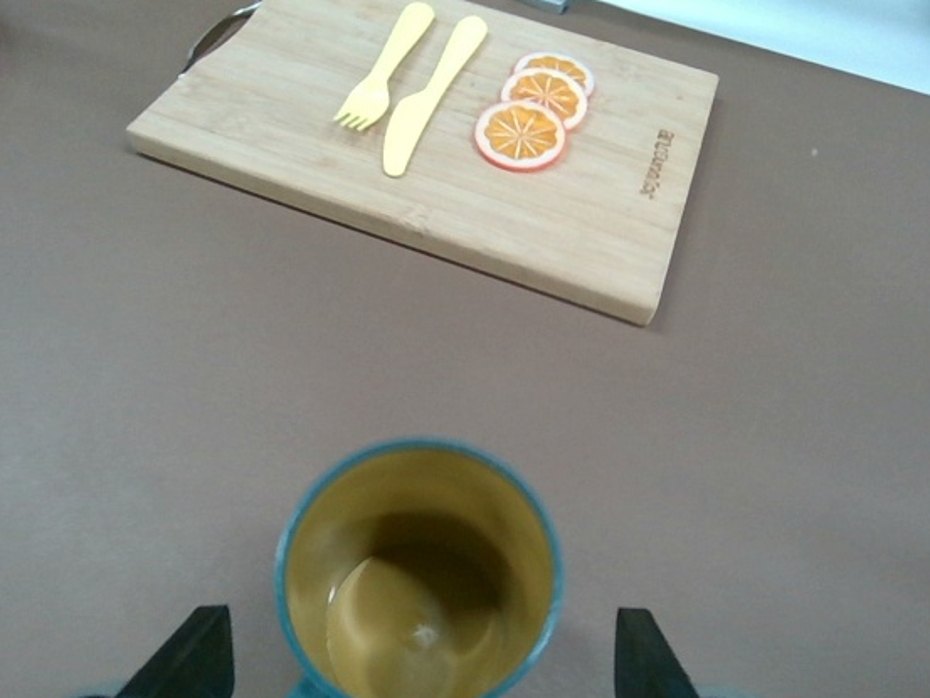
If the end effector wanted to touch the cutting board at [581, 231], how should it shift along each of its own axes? right by 3.0 inches; up by 5.5 inches; forward by 8.8 inches
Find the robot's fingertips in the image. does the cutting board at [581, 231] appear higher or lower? higher
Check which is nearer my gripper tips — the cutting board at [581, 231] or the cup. the cup
